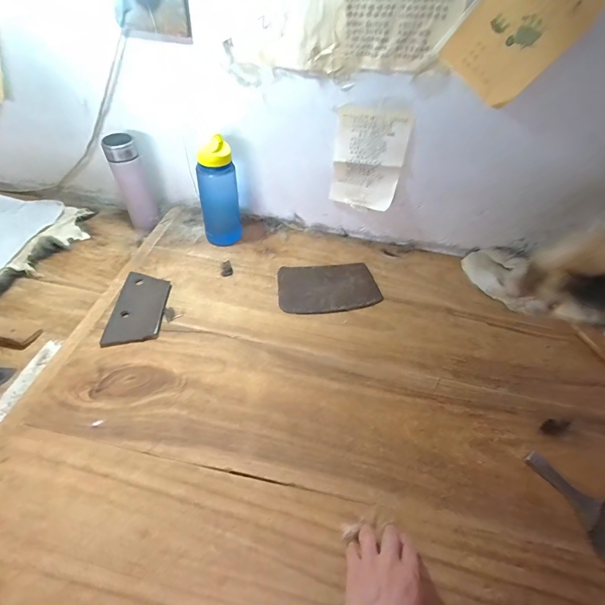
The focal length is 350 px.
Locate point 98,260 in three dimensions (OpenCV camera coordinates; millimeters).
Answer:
(-469, -98, 811)

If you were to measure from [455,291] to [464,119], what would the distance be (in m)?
0.34

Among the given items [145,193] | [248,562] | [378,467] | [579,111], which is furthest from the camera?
[145,193]

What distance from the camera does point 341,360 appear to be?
62.5 centimetres

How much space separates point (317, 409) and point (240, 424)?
0.12 metres

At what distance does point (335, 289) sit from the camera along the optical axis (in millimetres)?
736

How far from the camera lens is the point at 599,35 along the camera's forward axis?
0.45 m

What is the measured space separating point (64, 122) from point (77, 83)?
10.3cm

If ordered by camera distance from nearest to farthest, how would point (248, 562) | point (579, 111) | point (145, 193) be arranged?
point (248, 562)
point (579, 111)
point (145, 193)

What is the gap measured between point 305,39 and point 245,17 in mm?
104

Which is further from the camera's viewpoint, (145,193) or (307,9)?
(145,193)

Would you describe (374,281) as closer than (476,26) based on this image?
No

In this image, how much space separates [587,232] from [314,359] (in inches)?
17.48

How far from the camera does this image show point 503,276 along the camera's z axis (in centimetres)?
77.3

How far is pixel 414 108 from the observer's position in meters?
0.64

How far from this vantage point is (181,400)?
0.56 m

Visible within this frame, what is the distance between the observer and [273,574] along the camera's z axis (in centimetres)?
42.6

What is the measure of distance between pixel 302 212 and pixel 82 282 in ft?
1.69

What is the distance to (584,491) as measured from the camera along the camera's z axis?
1.701ft

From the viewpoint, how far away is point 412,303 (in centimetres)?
73.4

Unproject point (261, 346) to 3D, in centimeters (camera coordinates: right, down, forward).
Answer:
(-7.5, 8.0, 63.8)

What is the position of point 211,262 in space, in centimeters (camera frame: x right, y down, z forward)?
(-19.9, -8.8, 77.0)

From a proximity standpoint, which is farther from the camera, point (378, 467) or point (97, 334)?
point (97, 334)
